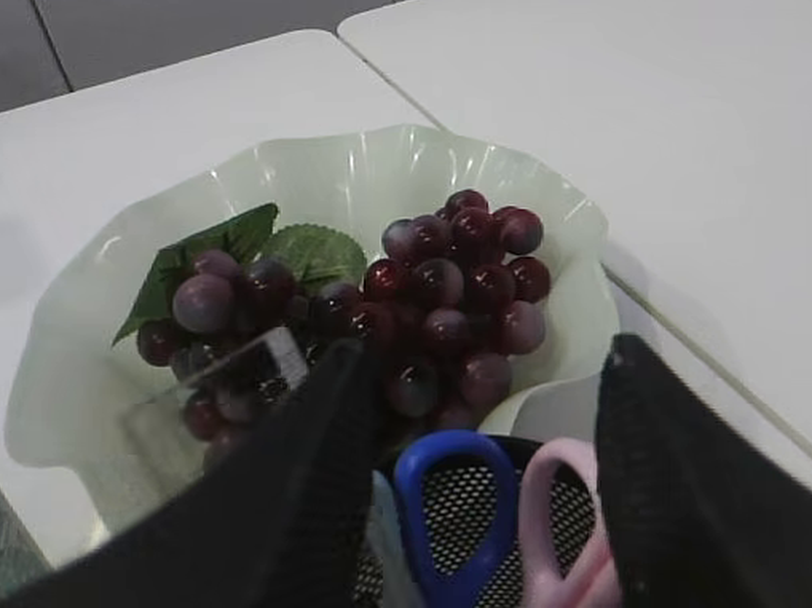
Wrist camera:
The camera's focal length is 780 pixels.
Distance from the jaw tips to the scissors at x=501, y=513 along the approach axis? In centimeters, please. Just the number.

2.2

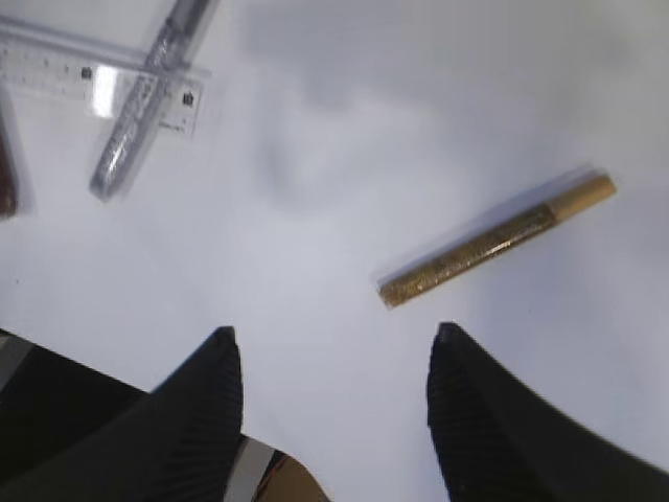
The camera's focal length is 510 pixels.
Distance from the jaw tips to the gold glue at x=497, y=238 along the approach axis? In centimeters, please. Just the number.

13.6

